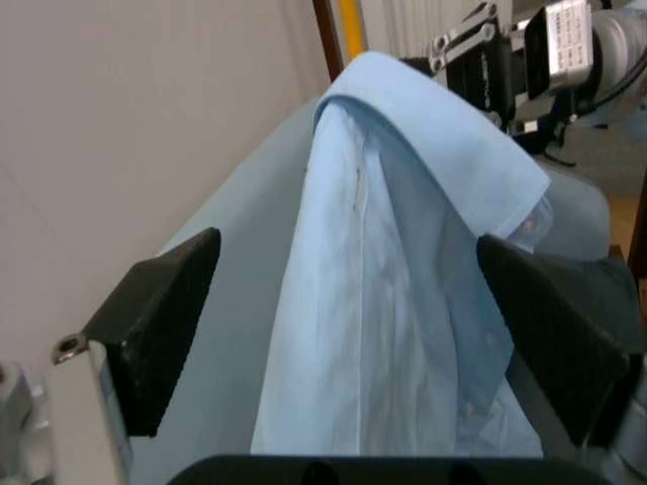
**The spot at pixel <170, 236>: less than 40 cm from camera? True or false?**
False

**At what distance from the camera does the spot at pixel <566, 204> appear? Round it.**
67 cm

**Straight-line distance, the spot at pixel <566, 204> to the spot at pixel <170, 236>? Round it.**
83 cm

